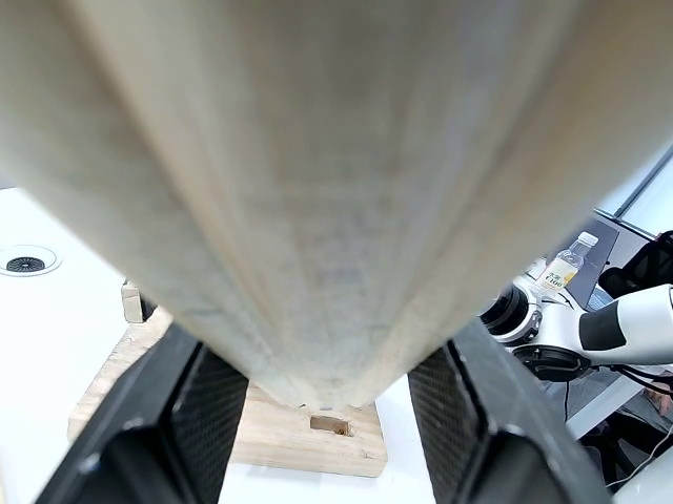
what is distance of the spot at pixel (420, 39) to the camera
around 89 mm
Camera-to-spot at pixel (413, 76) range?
around 91 mm
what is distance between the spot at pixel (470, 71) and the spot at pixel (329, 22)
around 43 mm
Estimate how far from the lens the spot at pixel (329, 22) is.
around 88 mm
